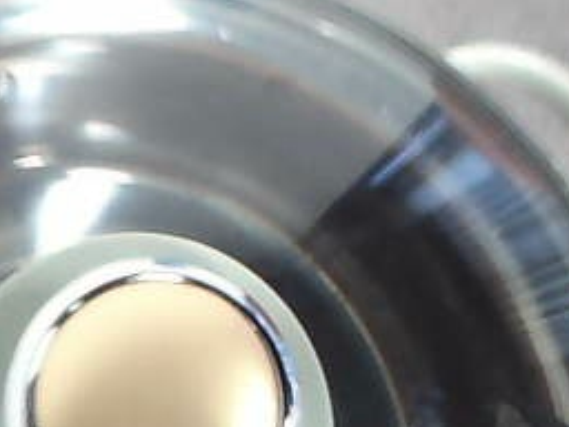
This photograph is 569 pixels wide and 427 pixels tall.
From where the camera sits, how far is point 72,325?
0.517 ft

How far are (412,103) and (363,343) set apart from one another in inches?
3.79

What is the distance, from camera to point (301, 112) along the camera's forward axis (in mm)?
266

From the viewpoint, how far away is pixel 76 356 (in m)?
0.156

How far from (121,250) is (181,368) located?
2.8cm

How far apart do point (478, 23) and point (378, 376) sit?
179mm

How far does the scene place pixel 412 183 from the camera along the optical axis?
26.8 centimetres

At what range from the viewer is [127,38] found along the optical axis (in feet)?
0.807

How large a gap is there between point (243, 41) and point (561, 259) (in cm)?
9.4

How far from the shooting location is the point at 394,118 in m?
0.260

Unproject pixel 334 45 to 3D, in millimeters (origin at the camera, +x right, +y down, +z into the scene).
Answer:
(12, -42, 252)

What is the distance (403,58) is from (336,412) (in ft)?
0.400

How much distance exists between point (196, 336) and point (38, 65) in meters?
0.109

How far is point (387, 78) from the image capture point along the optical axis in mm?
255

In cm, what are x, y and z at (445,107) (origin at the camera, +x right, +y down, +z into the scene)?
(4.0, -2.6, 25.6)

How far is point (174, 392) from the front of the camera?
158mm

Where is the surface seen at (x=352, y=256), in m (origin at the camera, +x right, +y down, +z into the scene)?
(0.020, 0.013, 0.312)

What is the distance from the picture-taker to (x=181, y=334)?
0.529 ft
